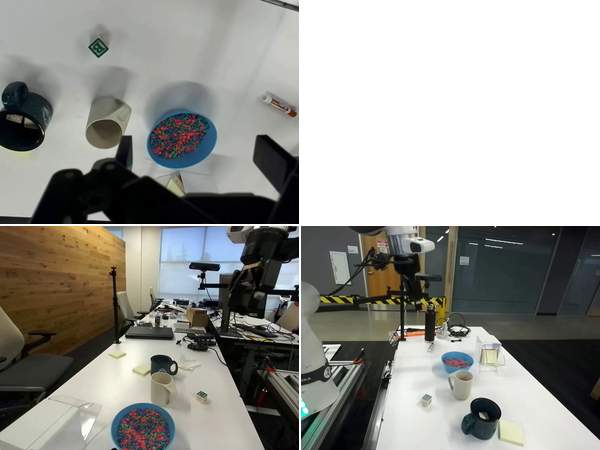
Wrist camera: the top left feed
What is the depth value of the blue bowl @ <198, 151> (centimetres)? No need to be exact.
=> 61 centimetres.
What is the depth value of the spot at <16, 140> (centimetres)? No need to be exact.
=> 49 centimetres.
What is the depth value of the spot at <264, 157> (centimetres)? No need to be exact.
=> 15 centimetres.
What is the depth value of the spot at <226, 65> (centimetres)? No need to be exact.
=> 53 centimetres.
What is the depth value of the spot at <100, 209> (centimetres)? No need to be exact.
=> 12 centimetres.
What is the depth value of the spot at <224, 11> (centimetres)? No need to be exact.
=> 46 centimetres.
